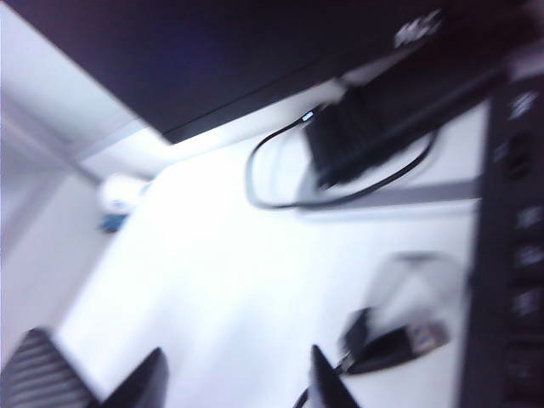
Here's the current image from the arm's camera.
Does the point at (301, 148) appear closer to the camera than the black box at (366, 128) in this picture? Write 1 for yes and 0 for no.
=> 0
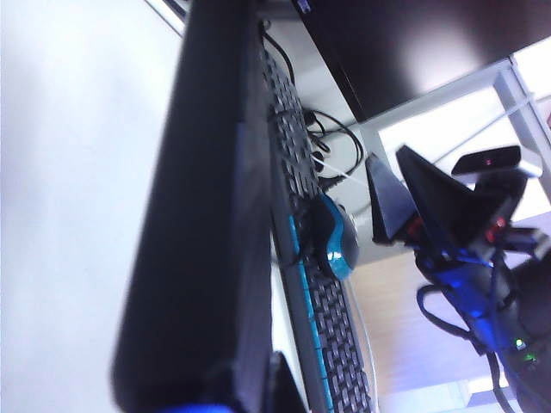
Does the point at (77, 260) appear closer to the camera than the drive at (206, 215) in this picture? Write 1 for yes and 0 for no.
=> 0
